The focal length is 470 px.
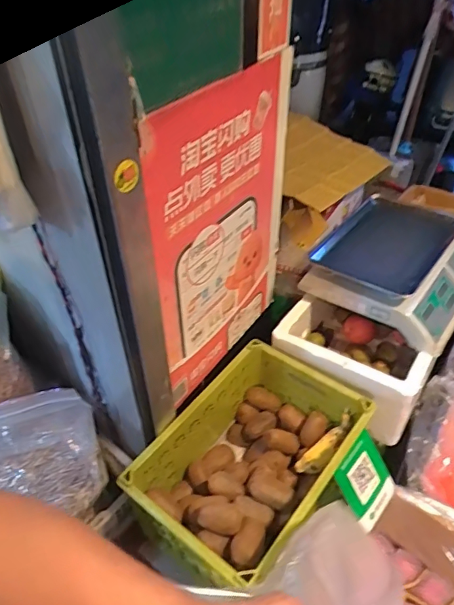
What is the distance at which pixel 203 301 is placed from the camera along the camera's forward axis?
92.8cm

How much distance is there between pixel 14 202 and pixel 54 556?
39.8cm

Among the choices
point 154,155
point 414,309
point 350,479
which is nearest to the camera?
point 154,155

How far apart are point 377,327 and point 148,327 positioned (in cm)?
65.5

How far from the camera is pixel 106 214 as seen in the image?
1.873 ft

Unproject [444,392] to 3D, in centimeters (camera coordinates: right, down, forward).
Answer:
(54.5, 22.6, 116.9)

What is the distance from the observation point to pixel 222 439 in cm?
108.6

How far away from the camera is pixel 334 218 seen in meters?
1.414

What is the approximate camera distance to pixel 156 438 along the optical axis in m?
0.872

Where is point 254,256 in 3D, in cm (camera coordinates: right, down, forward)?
(6.3, -10.4, 106.2)

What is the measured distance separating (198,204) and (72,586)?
1.826ft

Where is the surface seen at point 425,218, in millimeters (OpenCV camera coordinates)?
(491, -208, 1153)

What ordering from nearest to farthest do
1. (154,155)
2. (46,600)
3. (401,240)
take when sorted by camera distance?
1. (46,600)
2. (154,155)
3. (401,240)

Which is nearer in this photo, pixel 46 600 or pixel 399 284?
pixel 46 600

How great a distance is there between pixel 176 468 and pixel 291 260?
671mm

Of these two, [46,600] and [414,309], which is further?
[414,309]

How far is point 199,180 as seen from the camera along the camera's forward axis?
743 mm

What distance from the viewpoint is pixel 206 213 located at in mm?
799

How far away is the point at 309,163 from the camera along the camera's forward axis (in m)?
1.361

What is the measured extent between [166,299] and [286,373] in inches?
14.59

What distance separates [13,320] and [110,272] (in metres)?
0.455

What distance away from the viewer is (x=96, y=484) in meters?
0.773
